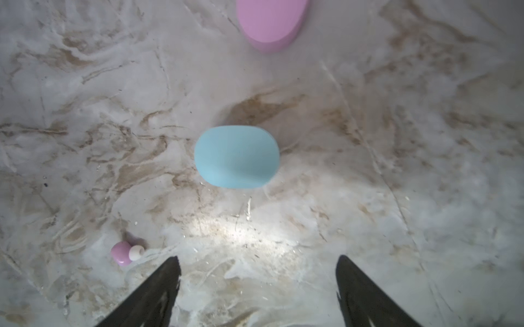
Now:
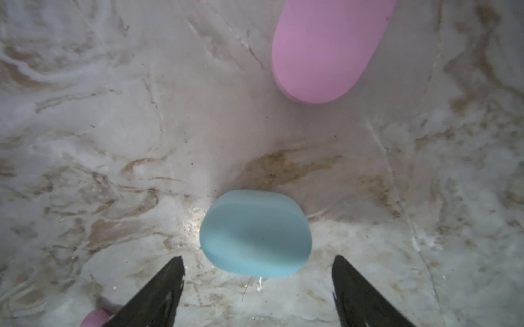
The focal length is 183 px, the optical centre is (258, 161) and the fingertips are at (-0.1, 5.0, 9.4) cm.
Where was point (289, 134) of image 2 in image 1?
[262, 81]
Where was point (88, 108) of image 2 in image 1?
[117, 76]
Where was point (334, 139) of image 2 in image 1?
[297, 81]
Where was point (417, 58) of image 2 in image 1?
[356, 8]
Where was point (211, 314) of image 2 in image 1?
[211, 243]
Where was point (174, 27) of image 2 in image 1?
[174, 9]
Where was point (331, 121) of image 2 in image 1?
[293, 67]
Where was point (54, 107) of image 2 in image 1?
[94, 78]
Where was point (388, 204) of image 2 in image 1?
[348, 133]
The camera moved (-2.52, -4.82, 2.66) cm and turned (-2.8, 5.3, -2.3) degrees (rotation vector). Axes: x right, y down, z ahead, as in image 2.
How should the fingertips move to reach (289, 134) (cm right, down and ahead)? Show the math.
In image 1: (262, 81)
Lens distortion: small
With the camera's turn undone = (262, 81) rotated by (2.8, -5.3, 2.3) degrees = (248, 70)
Parallax in y = 70 − 134 = -64 px
Pixels from centre = 70 − 161 = -91 px
Depth = (focal length × move down − pixels from centre × move ahead) / parallax = (183 × (-4.82) − (-91) × 2.66) / (-64) = (-882.06 − (-242.06)) / (-64) = -640 / (-64) = 10.0 cm
Right of the camera = (x − centre x) × depth / focal length = (289 − 258) × 10.0 / 183 = 1.7 cm
Down from the camera = (y − centre y) × depth / focal length = (134 − 161) × 10.0 / 183 = -1.5 cm
Offset = (right, down, depth) − fingertips = (1.7, -1.5, 10.0) − (-0.1, 5.0, 9.4) = (1.8, -6.5, 0.6) cm
Between the fingers? no
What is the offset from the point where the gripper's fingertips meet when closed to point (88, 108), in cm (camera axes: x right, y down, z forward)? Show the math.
In image 1: (117, 76)
Lens distortion: small
With the camera's turn undone = (117, 76) rotated by (2.8, -5.3, 2.3) degrees = (88, 51)
Parallax in y = 51 − 108 = -57 px
Pixels from centre = 51 − 161 = -110 px
Depth = (focal length × move down − pixels from centre × move ahead) / parallax = (183 × (-4.82) − (-110) × 2.66) / (-57) = (-882.06 − (-292.6)) / (-57) = -589.46 / (-57) = 10.3 cm
Right of the camera ≈ -9.6 cm
Down from the camera ≈ -2.8 cm
Offset = (right, down, depth) − fingertips = (-9.6, -2.8, 10.3) − (-0.1, 5.0, 9.4) = (-9.5, -7.8, 0.9) cm
Between the fingers? no
